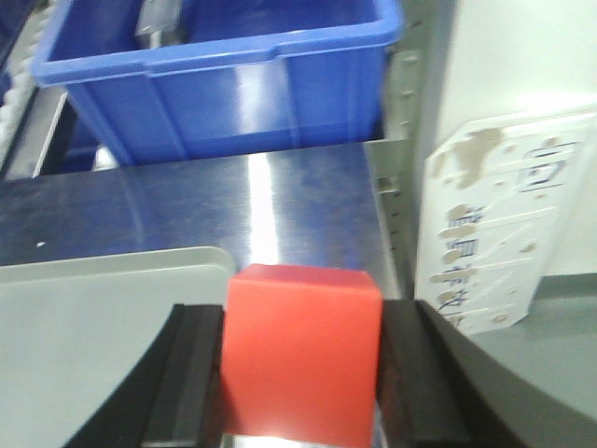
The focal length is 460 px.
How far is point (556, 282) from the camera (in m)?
1.133
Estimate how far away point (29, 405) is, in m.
0.353
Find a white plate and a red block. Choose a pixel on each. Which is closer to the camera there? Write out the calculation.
White plate: pixel (490, 232), depth ≈ 92.0 cm
Red block: pixel (304, 328), depth ≈ 9.7 cm
Compare the depths: 9.7 < 92.0
Answer: red block
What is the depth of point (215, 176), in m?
0.508
